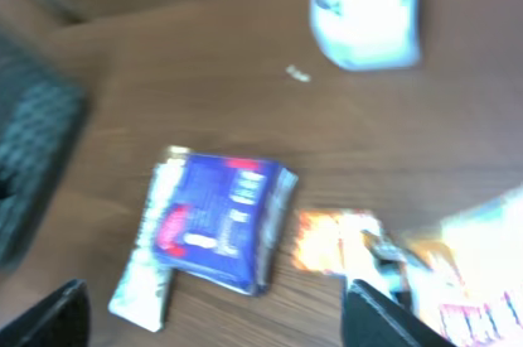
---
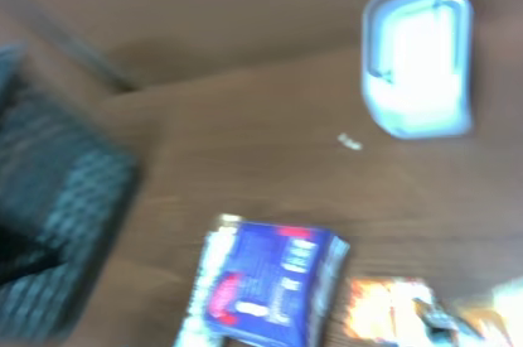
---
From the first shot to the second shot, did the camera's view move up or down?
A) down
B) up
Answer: B
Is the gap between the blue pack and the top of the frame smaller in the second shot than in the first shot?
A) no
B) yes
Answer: A
